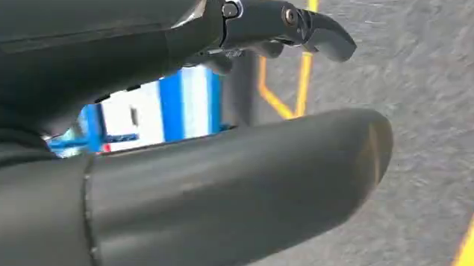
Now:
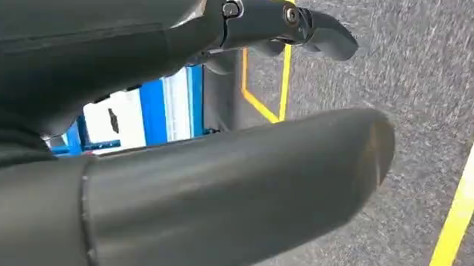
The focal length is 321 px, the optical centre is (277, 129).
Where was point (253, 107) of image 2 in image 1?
[270, 105]
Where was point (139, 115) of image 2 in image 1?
[158, 109]
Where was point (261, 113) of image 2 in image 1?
[278, 111]
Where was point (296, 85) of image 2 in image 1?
[315, 84]
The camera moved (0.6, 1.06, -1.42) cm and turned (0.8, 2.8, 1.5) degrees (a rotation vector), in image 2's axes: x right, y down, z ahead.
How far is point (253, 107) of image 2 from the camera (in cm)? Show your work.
Match in image 1: (270, 105)
Lens distortion: small
Without the rotation = (270, 105) rotated by (-0.8, -2.8, -1.5) degrees = (254, 110)
Shift in y = 110 − 107 = 3 px, too small to triangulate
Depth by eye ≈ 125.3 cm
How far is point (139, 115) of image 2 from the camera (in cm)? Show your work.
Match in image 1: (158, 109)
Lens distortion: small
Without the rotation = (158, 109) rotated by (-0.8, -2.8, -1.5) degrees = (139, 117)
Shift in y = 117 − 115 = 2 px, too small to triangulate
Depth by eye ≈ 141.4 cm
